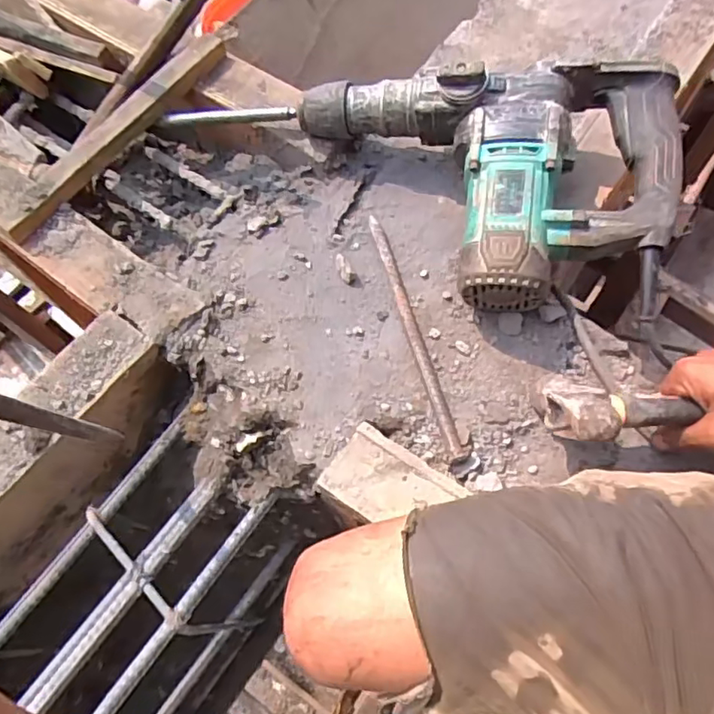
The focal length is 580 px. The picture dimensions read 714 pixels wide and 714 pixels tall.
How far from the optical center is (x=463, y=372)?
1.784 ft

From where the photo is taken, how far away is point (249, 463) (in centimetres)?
53.2

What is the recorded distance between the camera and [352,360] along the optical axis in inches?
21.60

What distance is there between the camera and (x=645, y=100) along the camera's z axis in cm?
52.5

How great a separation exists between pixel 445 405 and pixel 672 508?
0.20 meters

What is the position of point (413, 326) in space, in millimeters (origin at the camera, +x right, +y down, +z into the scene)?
(54, -29, 551)

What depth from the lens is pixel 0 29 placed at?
2.429 feet

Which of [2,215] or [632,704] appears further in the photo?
[2,215]

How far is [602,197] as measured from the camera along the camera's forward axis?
598 millimetres

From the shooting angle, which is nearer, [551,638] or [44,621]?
[551,638]

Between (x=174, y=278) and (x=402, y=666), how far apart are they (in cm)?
40.9

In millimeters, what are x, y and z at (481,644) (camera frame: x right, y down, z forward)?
(78, 180, 363)

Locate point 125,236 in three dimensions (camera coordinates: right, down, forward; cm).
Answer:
(-28.0, -14.5, 70.0)

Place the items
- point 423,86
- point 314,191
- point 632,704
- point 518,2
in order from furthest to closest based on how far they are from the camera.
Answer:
point 518,2
point 314,191
point 423,86
point 632,704

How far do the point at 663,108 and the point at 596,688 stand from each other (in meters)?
0.48

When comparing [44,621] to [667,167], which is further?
[44,621]

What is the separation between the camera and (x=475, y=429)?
51.8 cm

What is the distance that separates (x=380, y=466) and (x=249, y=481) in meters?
0.13

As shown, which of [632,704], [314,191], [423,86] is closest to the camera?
[632,704]

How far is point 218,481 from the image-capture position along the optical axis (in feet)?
1.75

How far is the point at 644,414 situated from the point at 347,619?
10.51 inches

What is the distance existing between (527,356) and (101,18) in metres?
0.68

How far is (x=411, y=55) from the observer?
999 millimetres
